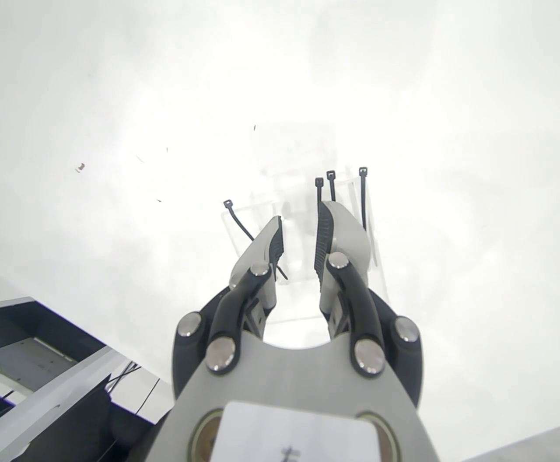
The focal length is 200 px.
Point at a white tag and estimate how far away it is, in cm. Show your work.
Location: (253, 432)
Edges: (218, 431), (376, 431)
Span in pixels = 376 - 218 = 158 px
Physical span ≈ 3.4 cm
Depth = focal length × physical span / span in pixels = 200 × 3.4 / 158 = 4.3 cm
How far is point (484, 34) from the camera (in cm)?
11.5
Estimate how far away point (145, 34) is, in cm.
13.6
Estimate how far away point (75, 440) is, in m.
0.52
